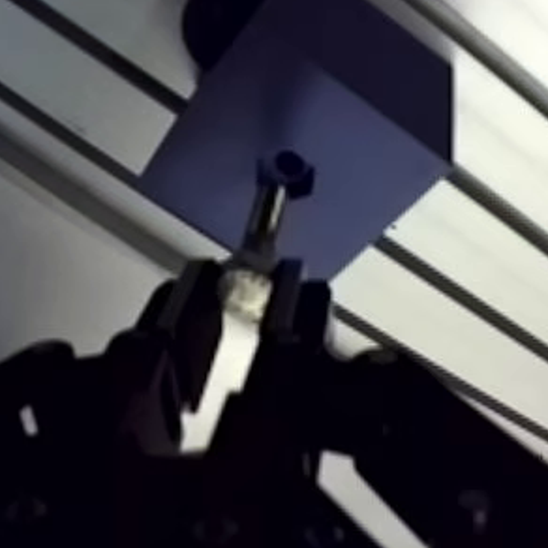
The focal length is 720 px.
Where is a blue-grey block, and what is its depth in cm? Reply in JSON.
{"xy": [323, 85], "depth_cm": 20.4}
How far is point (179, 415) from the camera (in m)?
0.139
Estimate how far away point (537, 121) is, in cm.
28.2
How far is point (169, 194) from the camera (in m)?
0.231
